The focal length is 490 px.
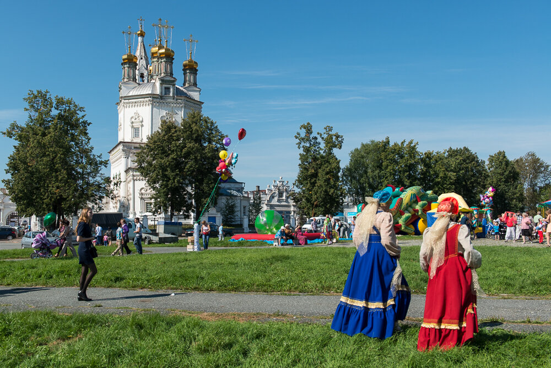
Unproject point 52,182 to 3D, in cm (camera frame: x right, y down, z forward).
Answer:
(-1871, -9, 4097)

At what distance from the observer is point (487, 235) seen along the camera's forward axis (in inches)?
1346

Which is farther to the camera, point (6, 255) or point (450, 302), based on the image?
point (6, 255)

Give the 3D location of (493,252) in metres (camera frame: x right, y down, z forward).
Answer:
(7.65, 2.40, 17.17)

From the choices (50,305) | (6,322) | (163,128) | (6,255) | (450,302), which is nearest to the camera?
(450,302)

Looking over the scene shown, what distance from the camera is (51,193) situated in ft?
134

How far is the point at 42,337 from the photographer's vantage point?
20.5 feet

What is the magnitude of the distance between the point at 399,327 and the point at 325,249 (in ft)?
47.0

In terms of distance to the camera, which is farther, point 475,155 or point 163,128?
point 475,155

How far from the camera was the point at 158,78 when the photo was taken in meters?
74.3

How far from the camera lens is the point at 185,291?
34.1ft

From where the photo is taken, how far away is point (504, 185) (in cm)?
6931

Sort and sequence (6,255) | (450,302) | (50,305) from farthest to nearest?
(6,255) → (50,305) → (450,302)

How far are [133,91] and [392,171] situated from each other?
140 feet

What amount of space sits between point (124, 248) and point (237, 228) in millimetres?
40424

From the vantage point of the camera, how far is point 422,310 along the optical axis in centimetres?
785

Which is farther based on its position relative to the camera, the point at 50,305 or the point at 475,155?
the point at 475,155

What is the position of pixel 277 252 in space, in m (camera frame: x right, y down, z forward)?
(0.09, 2.38, 16.91)

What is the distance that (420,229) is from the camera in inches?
1245

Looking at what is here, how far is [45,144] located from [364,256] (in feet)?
133

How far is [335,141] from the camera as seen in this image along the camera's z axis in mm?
57188

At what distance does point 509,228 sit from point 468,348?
25623 millimetres

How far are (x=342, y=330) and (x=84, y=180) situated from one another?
41.4m
